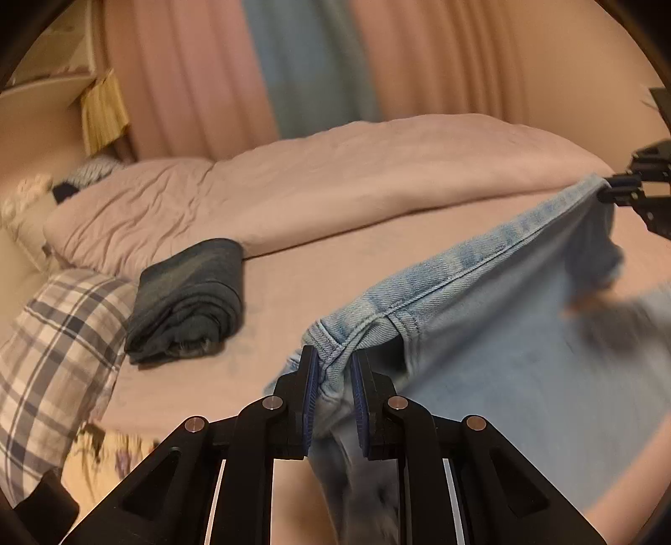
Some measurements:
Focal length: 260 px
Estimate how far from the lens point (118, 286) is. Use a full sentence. Along the camera's viewing axis, point (118, 286) is 38.9 centimetres out.
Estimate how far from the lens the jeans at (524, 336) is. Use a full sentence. Along the camera's viewing axis, the jeans at (524, 336) is 17.1 centimetres out.
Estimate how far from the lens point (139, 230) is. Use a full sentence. Along the camera's viewing axis, point (139, 230) is 49.1 centimetres out.
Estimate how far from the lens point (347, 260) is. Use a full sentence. Along the camera's viewing axis, point (347, 260) is 39.5 centimetres out.
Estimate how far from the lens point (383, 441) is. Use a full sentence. Along the camera's viewing axis, point (383, 441) is 6.2 centimetres out.
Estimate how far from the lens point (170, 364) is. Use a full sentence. Along the camera's viewing axis, point (170, 364) is 30.0 centimetres out.
